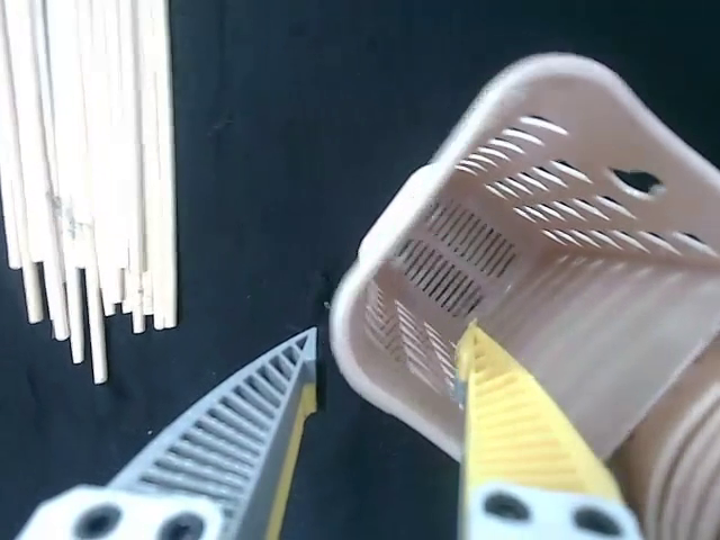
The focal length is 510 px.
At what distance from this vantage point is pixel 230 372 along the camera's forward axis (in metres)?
0.262

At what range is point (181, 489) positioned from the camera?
0.269 feet

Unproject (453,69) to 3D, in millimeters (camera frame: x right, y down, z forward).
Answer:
(51, -93, 246)

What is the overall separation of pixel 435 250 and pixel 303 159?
0.079 m

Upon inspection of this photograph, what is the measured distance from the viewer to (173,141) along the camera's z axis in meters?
0.251

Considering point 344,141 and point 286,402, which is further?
point 344,141

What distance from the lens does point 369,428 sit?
0.865 ft

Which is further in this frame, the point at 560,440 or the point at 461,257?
the point at 461,257

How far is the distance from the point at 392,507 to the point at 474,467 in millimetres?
210

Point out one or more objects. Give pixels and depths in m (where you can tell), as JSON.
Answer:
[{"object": "wooden chopsticks", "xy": [89, 170], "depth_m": 0.248}, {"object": "basket", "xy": [585, 203]}]

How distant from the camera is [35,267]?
0.255 meters

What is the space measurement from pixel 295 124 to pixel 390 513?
0.670ft

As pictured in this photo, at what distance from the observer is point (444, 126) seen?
0.249 meters

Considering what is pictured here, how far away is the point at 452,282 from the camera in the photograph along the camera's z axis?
0.759 ft

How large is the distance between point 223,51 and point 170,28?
0.027 meters

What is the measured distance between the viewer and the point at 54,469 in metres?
0.267

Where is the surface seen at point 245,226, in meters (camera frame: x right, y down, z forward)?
(-0.051, -0.018, 0.255)
